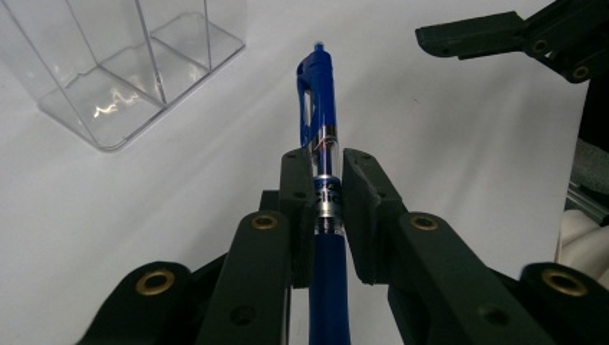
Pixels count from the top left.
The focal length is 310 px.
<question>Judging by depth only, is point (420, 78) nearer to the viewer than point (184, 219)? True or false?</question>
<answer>False.</answer>
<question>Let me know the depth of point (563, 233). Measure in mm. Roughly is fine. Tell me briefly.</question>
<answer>Maybe 202 mm.</answer>
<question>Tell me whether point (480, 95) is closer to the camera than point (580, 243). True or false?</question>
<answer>False.</answer>
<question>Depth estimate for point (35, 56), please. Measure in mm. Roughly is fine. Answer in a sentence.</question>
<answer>The camera is 192 mm from point (35, 56).</answer>
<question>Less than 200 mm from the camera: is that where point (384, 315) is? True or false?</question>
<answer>True.</answer>
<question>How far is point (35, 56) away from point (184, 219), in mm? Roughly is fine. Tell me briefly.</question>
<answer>Just about 147 mm.</answer>
